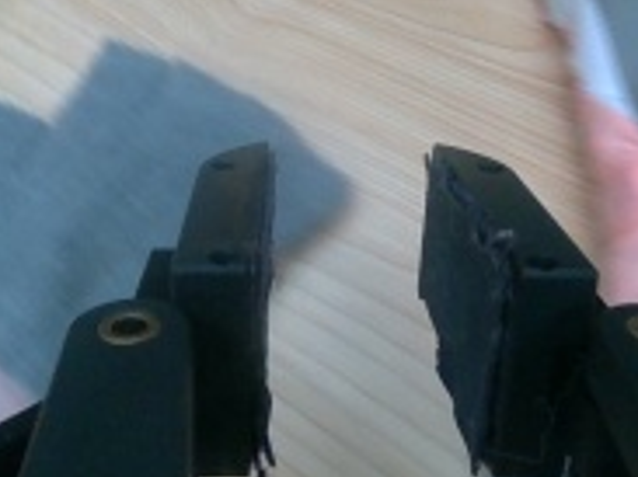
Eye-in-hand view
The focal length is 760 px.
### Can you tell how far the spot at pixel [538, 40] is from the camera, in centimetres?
Its depth is about 25.3 cm.

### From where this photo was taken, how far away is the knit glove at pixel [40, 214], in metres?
Roughly 0.204 m.

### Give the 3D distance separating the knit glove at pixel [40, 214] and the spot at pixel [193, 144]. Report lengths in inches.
My estimate is 1.9 in.

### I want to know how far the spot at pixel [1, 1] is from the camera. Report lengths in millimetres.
Close to 255 mm.

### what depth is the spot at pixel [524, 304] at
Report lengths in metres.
I'd say 0.076 m.

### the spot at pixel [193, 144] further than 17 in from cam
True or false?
False

